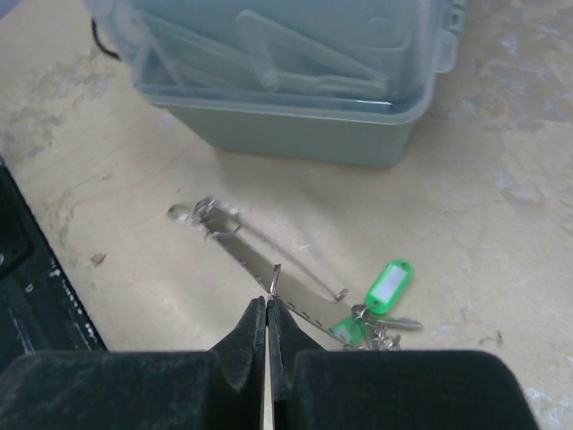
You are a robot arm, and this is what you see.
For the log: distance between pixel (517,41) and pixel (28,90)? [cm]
Around 55 centimetres.
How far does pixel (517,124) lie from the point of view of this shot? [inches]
I'd estimate 13 inches.
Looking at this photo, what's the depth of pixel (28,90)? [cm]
It's roughly 48 centimetres from the lens.
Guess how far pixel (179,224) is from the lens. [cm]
Roughly 37 centimetres from the viewpoint.
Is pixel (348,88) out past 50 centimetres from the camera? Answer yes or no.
No.
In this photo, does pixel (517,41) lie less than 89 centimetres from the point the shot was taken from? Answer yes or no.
Yes.
